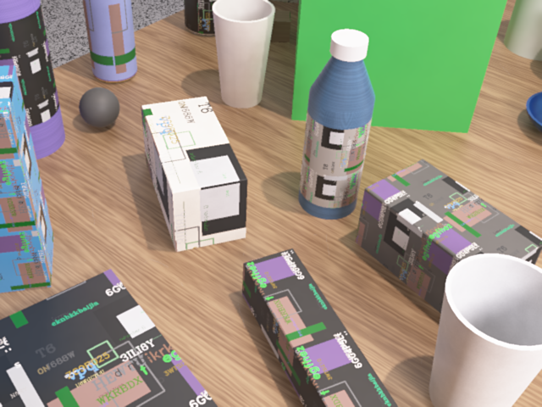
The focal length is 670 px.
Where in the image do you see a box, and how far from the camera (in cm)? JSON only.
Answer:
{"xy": [434, 228], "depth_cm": 53.4}

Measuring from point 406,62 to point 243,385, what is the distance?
1.271ft

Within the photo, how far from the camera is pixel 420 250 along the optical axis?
0.54 m

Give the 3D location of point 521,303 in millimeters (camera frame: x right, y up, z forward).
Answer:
(173, -69, 460)

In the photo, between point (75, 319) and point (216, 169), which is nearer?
point (75, 319)

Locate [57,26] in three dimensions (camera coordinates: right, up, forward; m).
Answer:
(-0.869, 0.717, 2.706)

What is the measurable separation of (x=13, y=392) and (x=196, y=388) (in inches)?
5.03

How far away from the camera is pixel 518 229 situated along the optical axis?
0.54 metres

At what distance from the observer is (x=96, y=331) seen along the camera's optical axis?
51.0cm

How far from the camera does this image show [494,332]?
1.590 ft

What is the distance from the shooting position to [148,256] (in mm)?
585

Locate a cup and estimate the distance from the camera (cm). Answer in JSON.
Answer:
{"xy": [242, 48], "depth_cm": 71.1}

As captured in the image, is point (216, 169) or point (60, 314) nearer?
point (60, 314)

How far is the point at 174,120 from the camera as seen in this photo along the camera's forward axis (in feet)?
2.04

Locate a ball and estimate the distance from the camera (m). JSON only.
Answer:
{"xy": [99, 107], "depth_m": 0.697}

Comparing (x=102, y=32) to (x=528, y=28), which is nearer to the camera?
(x=102, y=32)

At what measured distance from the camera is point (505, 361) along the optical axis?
40.3 cm

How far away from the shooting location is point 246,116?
757mm

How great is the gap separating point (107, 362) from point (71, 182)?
227mm

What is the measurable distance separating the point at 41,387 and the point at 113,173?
0.836ft
